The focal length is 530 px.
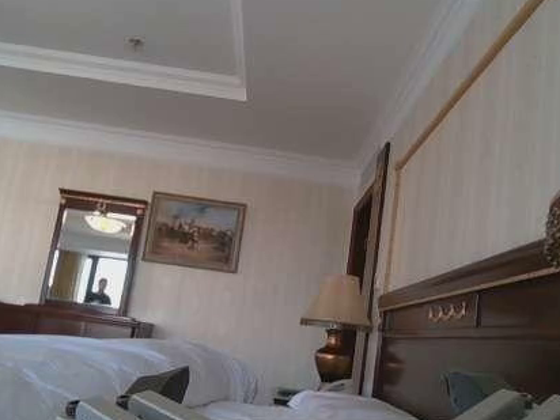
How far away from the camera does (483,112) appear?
6.203ft

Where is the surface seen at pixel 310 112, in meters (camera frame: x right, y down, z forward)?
(0.220, -0.694, 3.873)

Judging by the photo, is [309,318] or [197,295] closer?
[309,318]

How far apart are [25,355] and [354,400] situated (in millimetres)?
1301

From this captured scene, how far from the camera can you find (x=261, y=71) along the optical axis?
3.404 m

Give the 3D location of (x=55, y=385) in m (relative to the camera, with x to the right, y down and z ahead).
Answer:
(-0.576, 0.449, 1.334)

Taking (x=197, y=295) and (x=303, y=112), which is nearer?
(x=303, y=112)

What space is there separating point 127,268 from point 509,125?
349.7 centimetres

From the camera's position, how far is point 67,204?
452.2 centimetres

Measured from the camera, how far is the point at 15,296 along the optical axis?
437.2cm

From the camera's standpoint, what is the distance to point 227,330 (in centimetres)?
437.4

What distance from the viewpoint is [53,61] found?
3774mm

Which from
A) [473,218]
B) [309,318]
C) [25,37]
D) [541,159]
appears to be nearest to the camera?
[541,159]

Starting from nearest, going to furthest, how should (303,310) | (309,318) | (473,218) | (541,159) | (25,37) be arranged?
(541,159) → (473,218) → (309,318) → (25,37) → (303,310)

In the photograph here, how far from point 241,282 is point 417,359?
2592 mm

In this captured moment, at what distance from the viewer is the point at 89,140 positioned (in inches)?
185.37

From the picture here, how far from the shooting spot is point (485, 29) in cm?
200.9

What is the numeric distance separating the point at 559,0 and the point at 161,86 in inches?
111.65

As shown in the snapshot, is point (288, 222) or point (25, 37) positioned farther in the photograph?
point (288, 222)

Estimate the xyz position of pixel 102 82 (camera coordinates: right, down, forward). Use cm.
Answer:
(-124.0, -88.9, 382.7)

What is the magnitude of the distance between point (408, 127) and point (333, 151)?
4.791 ft

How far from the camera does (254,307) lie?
4.427 meters

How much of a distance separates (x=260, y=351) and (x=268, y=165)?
5.280ft
